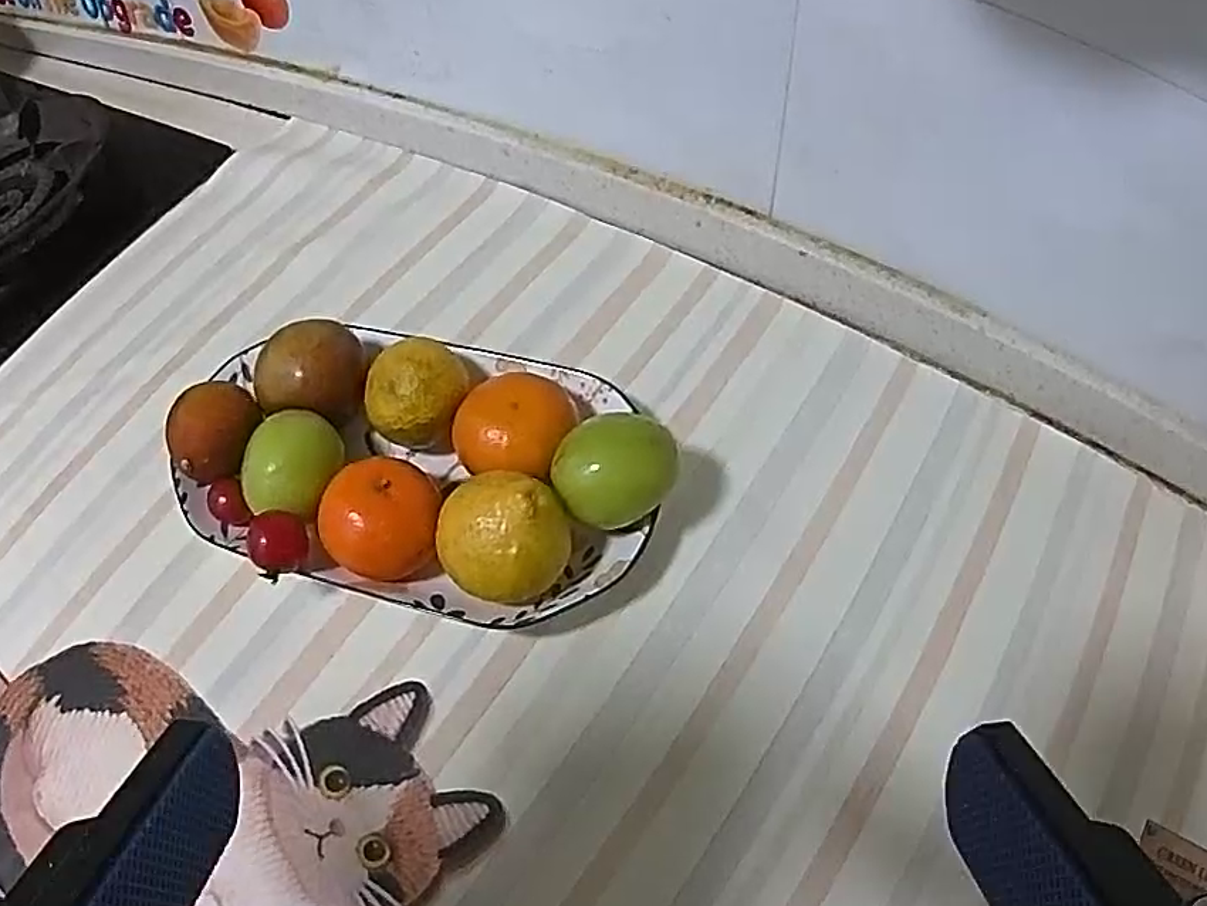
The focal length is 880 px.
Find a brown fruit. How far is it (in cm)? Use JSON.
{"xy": [307, 365], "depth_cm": 44.4}
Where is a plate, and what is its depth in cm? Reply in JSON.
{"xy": [598, 557], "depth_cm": 43.4}
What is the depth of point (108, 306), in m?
0.57
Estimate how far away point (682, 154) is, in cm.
52.2
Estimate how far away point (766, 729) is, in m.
0.40
